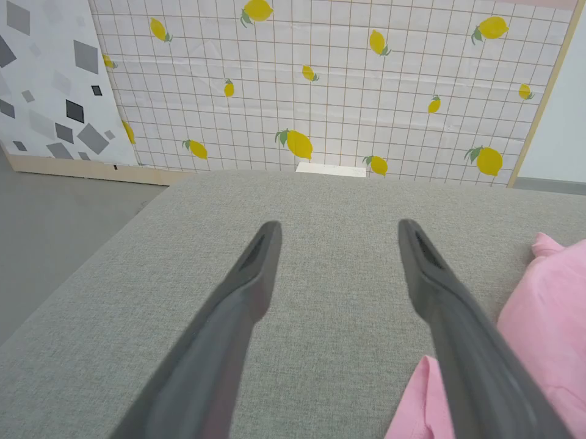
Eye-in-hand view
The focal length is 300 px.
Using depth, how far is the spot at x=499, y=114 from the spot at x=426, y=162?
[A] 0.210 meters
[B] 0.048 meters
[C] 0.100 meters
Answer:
[A] 0.210 meters
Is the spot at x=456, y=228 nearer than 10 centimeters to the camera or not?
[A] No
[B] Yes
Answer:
[A] No
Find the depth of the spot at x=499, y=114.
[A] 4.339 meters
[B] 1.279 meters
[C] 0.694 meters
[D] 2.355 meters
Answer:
[C] 0.694 meters
